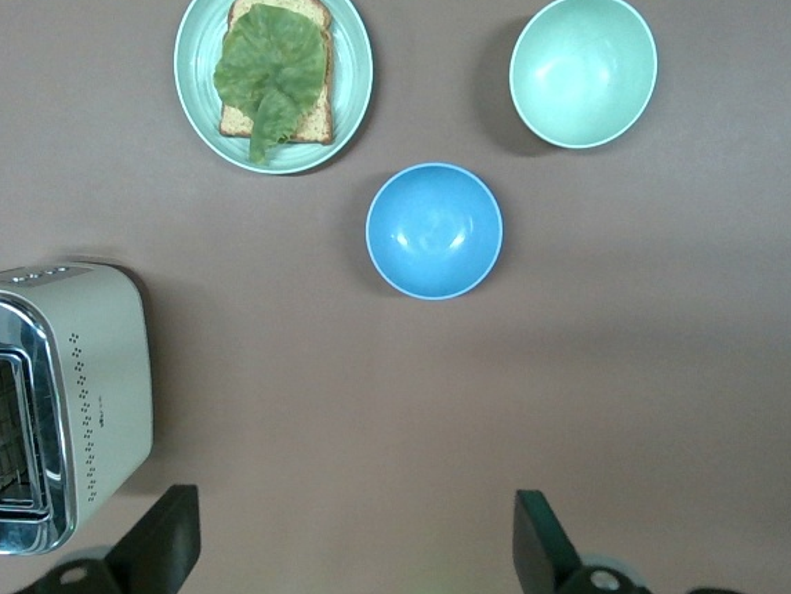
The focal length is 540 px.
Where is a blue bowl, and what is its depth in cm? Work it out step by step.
Position in the image: (434, 227)
Opposite edges: (434, 163), (434, 299)
Span in the image = 299 - 163 = 136 px
Real span: about 13.5 cm
Depth = focal length * real span / span in the image = 540 * 13.5 / 136 = 53.6 cm
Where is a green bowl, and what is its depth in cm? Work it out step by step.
Position in the image: (584, 55)
Opposite edges: (510, 69), (656, 69)
Span in the image = 656 - 510 = 146 px
Real span: about 13.5 cm
Depth = focal length * real span / span in the image = 540 * 13.5 / 146 = 49.9 cm
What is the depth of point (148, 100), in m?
0.564
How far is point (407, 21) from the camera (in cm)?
53.8
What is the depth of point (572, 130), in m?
0.531
